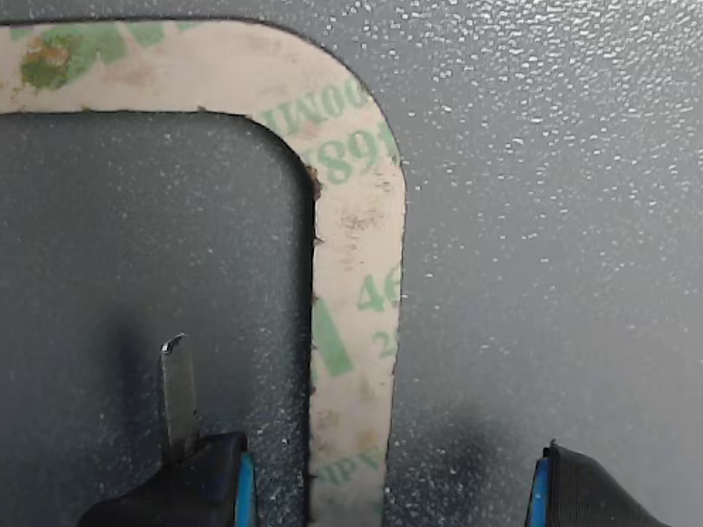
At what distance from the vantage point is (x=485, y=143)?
117mm

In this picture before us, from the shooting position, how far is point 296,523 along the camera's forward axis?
13.6 centimetres

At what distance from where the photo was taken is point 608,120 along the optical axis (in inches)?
4.62

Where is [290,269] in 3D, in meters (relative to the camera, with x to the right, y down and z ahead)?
(-0.007, 0.001, 0.121)

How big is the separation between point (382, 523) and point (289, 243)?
0.045 m

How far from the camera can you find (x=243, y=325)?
0.123 meters

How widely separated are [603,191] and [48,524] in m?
0.092

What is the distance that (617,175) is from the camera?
12.0 centimetres

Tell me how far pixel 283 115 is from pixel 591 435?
64mm

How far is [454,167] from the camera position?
4.66 inches

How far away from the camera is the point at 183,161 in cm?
11.5

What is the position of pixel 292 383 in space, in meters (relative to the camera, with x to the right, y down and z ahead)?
(-0.008, 0.016, 0.128)

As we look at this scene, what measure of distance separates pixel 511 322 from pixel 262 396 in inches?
1.34

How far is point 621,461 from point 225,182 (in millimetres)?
70

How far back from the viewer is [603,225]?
0.122 m

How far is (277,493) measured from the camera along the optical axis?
13.4 cm

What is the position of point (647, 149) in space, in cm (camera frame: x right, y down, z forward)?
(3.8, -1.5, 11.9)
